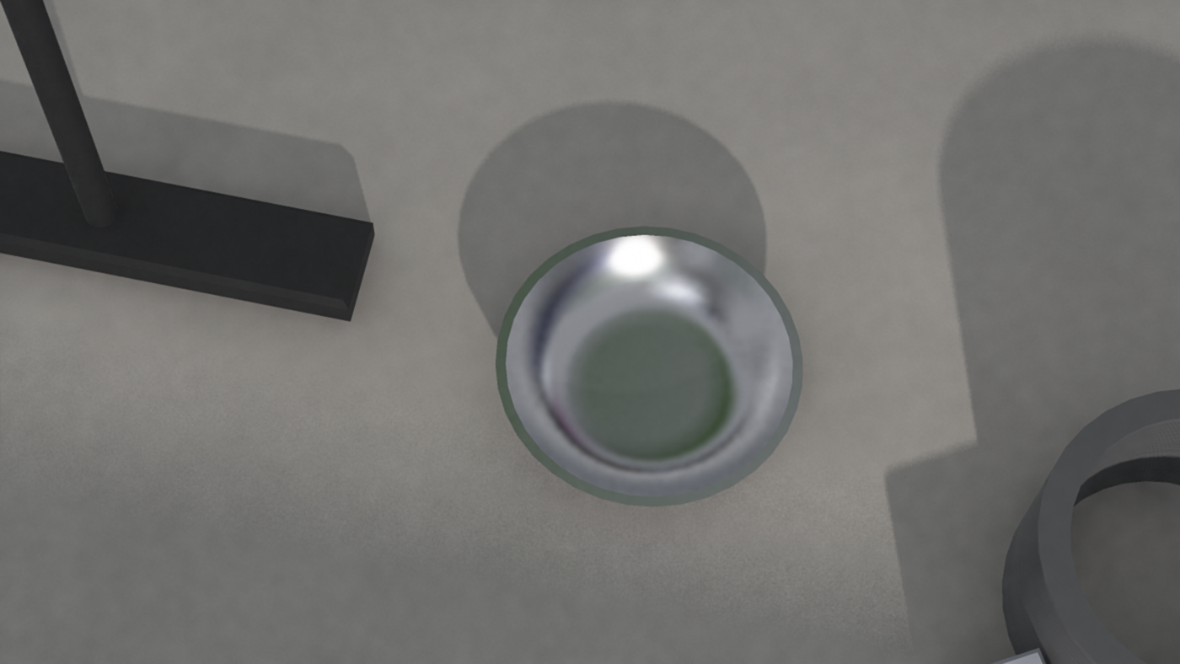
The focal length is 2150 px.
The bowl at pixel (649,366) is how far from the camera in centimeters? Answer: ~63.8 cm
How far away from the viewer does the surface at (1070,202) sit in centimeters? Answer: ~67.0 cm
Give me the range from the camera to the surface at (201,407). In centimeters, please. Answer: ~63.3 cm
